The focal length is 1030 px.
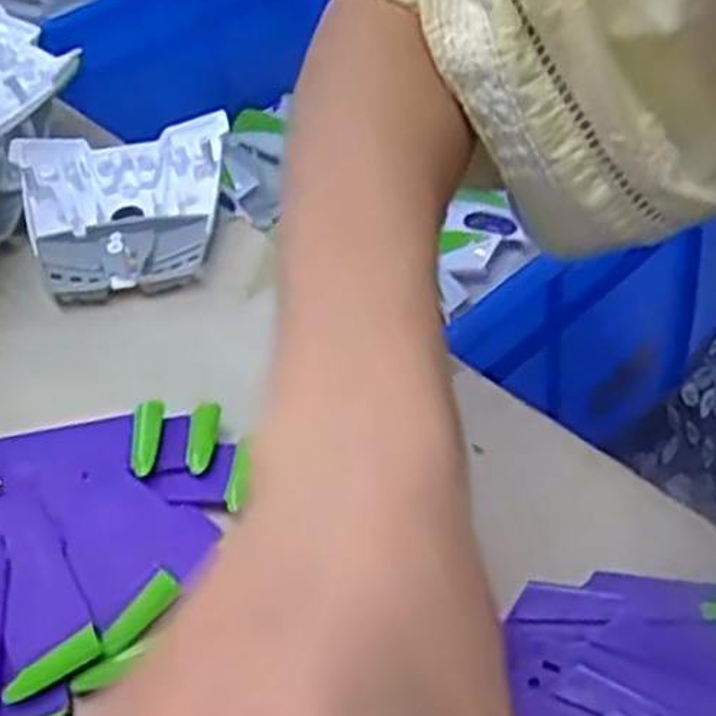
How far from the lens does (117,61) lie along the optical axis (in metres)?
0.81

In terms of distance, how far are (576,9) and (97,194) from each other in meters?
0.27

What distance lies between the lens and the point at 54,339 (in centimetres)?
42.8

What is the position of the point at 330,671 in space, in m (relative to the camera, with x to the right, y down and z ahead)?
(-0.005, 0.055, 0.184)

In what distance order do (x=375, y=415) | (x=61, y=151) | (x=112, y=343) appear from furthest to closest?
(x=61, y=151)
(x=112, y=343)
(x=375, y=415)

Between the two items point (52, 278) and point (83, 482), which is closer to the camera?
point (83, 482)

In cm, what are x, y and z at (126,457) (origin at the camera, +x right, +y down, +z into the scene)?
(-8.2, 3.5, 36.4)

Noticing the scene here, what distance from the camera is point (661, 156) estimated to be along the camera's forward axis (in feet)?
1.03

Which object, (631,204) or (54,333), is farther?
(54,333)

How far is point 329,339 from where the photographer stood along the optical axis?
0.839 feet

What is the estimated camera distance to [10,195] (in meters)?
0.48

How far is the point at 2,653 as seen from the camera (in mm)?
308

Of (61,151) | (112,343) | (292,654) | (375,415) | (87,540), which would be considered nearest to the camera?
(292,654)

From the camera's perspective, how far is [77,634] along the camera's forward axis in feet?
1.02

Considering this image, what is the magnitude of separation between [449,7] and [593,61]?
50mm

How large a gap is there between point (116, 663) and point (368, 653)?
0.14m

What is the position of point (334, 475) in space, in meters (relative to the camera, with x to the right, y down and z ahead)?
(-0.005, 0.025, 0.223)

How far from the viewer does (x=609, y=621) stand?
29.6 centimetres

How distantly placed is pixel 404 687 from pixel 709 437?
32.3cm

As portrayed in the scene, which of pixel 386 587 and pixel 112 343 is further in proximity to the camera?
pixel 112 343

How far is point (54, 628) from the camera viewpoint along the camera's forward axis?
12.31 inches

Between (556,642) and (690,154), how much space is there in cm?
15.2

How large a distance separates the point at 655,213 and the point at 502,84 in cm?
6.8
